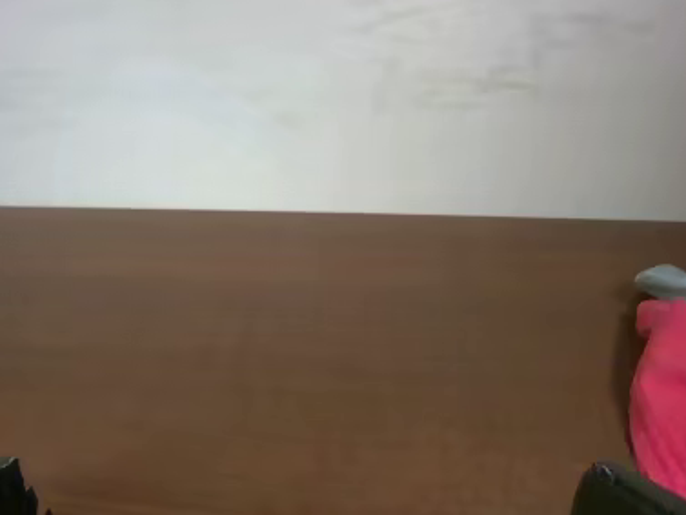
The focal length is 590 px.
(1) Assess if the spot at (302, 59) is at a larger distance from the camera than the spot at (677, 284).
Solution: yes
(2) Give me the depth of the spot at (84, 344). Tell me briefly.
Solution: Roughly 41.4 cm from the viewpoint.
(3) How far does the spot at (293, 226) lie from the point of view of this shot? Tell me briefly.
Solution: Maybe 59.9 cm.
(4) Check: the spot at (326, 62) nearer than 24 cm to camera?
Solution: no
(5) What is the depth value of the spot at (119, 319)? Tell me briefly.
Solution: Around 44.4 cm.
(6) Determine whether the spot at (268, 219) is located at a distance greater than 100 cm from the camera.
Solution: no
(7) how far between the spot at (302, 59) and the spot at (677, 284)
Tell me briefly.
Solution: About 37.0 cm, straight-line.
